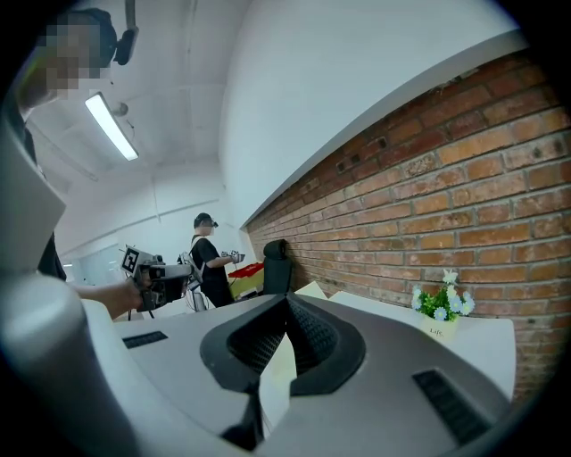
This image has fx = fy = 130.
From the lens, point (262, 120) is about 71 cm away.
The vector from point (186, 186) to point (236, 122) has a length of 195 cm.
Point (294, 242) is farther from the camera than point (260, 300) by 98 cm.
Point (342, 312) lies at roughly 7 cm from the camera.
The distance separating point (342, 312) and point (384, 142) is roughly 53 cm.
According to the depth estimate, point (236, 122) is 112 cm from the camera.
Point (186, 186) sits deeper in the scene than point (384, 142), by 198 cm.
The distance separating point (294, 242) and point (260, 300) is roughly 98 cm.
